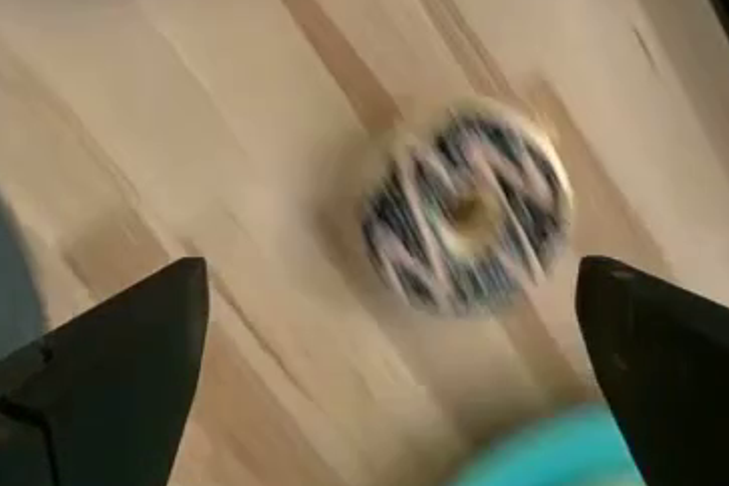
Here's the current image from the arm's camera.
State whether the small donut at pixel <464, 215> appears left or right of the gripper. Right
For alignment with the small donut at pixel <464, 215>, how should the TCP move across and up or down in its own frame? Right by 3.5 centimetres and down by 4.5 centimetres
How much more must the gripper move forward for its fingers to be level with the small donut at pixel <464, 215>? 12.6 centimetres
